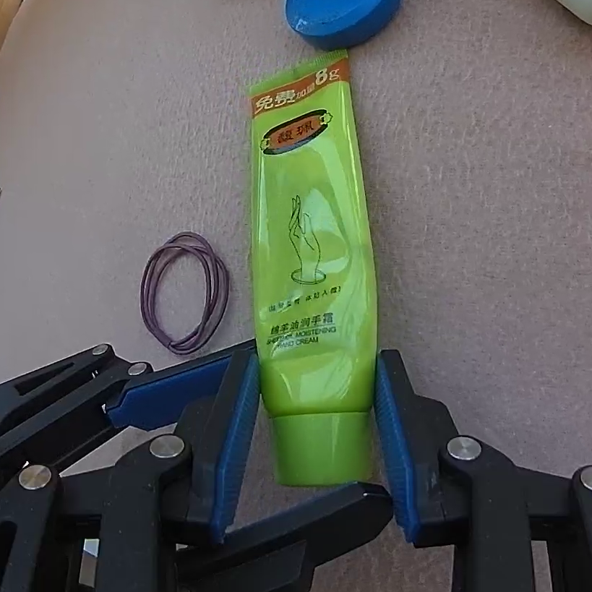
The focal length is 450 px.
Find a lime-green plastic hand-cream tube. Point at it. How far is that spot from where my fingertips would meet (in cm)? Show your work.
Where the fingertips would meet: at (317, 370), depth ≈ 12.9 cm
Lime-green plastic hand-cream tube: at (313, 269), depth ≈ 13.2 cm
Forward = object depth − fingertip depth = 13.2 − 12.9 = 0.3 cm
Right of the fingertips ≈ -0.1 cm
Down from the fingertips ≈ -3.0 cm
Straight-line distance = √(forward² + right² + down²) = √(0.3² + (-0.1)² + (-3.0)²) = 3.0 cm
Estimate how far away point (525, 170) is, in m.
0.124
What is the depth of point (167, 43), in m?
0.241
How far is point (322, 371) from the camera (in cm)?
11.7
